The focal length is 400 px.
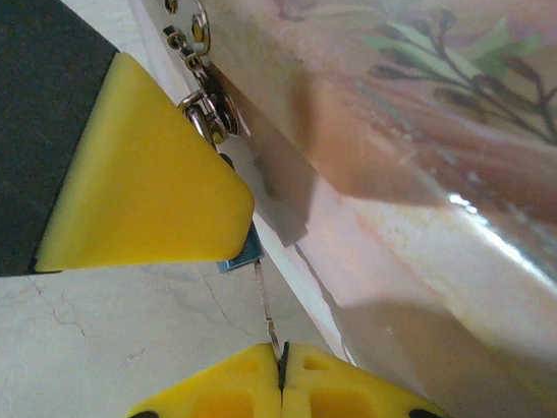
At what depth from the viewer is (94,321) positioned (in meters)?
0.22

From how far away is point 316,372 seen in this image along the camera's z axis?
76 mm

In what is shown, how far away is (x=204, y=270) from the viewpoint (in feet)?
0.68

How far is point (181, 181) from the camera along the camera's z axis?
0.07 metres

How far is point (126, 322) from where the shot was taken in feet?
0.69

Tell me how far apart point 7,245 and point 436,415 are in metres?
0.07

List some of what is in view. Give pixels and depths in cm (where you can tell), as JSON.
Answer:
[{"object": "thin metal key", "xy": [270, 322]}, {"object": "padlock", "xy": [242, 254], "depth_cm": 8.7}]

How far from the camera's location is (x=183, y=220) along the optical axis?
0.07 meters

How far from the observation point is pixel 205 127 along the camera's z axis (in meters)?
0.10

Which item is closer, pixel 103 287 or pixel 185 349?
pixel 185 349

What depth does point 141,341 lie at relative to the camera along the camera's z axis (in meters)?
0.20

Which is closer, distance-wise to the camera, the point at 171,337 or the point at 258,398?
the point at 258,398

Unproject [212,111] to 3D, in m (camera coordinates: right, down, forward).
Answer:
(-0.016, -0.024, 0.098)

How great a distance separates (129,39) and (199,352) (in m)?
0.29

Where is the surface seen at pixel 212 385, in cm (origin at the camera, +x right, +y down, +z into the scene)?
(-1.2, 3.2, 7.2)

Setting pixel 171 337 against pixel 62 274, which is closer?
pixel 171 337

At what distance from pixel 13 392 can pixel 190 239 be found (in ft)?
0.70

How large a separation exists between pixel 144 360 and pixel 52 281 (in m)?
0.09
